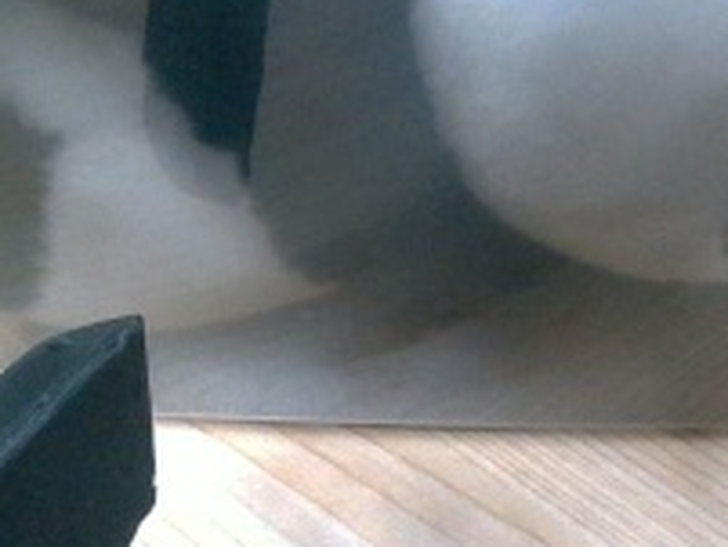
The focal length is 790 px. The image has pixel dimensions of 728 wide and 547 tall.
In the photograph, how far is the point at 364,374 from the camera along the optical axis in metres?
0.130

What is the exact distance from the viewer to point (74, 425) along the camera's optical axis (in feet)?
0.245

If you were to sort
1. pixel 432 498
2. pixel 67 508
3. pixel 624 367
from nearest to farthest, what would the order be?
pixel 67 508
pixel 624 367
pixel 432 498

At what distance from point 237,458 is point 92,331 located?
72 millimetres

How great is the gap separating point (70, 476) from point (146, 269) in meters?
0.030

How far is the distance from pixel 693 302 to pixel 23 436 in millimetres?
78

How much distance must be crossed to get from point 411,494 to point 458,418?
0.056ft

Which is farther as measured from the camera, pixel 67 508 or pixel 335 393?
pixel 335 393

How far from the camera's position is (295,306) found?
115 mm

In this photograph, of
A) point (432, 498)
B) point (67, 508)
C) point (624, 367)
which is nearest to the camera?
point (67, 508)

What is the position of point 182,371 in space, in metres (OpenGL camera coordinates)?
(-0.029, -0.016, -0.126)

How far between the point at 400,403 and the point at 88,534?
69 millimetres

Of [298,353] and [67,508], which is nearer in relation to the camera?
[67,508]

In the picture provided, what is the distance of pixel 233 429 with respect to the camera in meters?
0.158

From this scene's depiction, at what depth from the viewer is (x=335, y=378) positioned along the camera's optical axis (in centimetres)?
13.2

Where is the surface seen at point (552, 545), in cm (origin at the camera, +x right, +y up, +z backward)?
(3.3, -4.7, -13.2)

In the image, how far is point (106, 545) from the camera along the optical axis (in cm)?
8.0

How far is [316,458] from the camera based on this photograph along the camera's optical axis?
5.91 inches

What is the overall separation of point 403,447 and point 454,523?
0.059 ft

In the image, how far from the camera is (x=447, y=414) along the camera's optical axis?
139mm

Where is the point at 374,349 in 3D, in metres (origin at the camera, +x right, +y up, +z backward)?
(0.002, -0.012, -0.122)

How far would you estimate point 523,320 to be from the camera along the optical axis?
111mm

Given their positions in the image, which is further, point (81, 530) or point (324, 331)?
point (324, 331)
